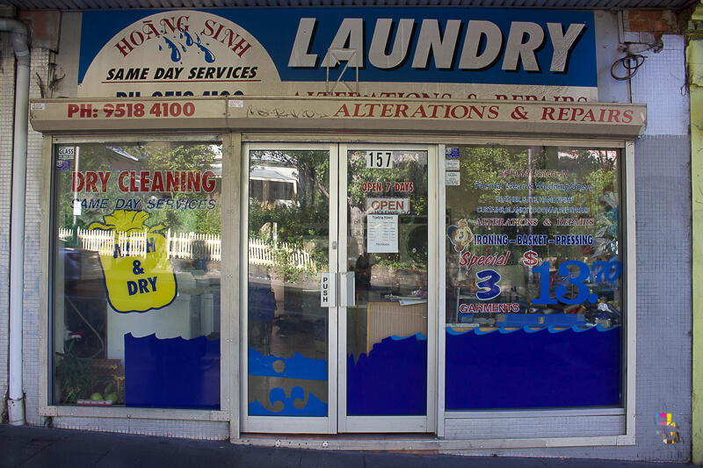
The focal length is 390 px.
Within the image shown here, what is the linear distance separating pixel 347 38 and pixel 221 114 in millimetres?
1388

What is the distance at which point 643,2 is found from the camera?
358 centimetres

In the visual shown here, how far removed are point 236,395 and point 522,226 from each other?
9.91ft

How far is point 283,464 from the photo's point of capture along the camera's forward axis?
126 inches

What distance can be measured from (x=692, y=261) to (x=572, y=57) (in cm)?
217

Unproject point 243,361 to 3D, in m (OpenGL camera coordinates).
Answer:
(-0.99, -1.17, -3.57)

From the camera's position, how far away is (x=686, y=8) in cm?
362

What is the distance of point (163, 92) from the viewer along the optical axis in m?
3.65

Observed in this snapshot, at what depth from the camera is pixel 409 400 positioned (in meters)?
3.59

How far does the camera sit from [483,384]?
11.8ft

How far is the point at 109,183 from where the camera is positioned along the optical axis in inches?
145

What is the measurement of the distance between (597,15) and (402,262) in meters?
2.99

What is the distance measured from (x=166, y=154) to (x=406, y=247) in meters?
2.41

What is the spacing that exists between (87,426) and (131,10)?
3.93 meters

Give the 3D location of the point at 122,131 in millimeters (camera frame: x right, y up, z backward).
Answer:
(-2084, 936, -3547)

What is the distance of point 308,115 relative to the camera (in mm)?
3365

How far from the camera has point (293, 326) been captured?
3615 millimetres

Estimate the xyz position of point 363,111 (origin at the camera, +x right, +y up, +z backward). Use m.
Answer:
(0.10, 1.06, -3.37)
